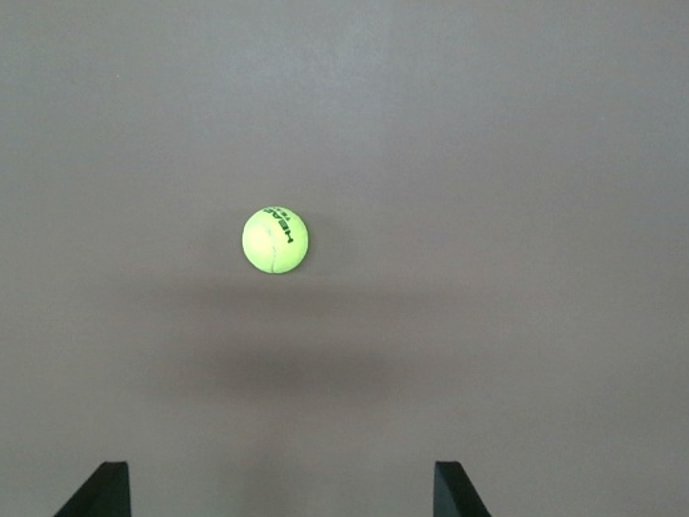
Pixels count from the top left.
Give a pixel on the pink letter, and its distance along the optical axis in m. Can't see any pink letter.
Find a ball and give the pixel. x=276, y=240
